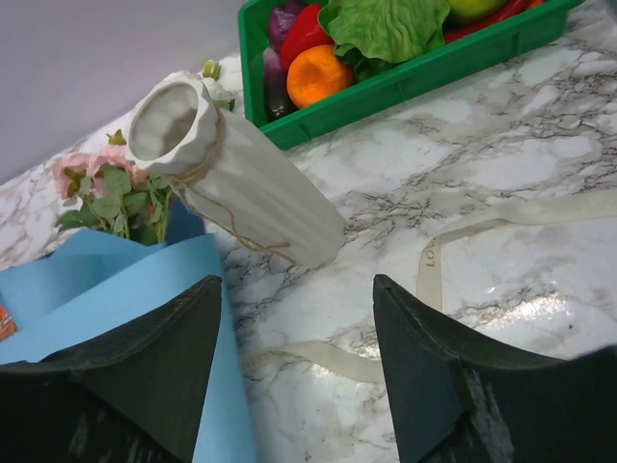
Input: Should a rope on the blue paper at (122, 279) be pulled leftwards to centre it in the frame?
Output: no
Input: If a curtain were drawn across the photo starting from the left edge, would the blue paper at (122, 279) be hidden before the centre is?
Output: yes
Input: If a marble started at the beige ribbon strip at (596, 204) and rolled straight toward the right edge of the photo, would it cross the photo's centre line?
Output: no
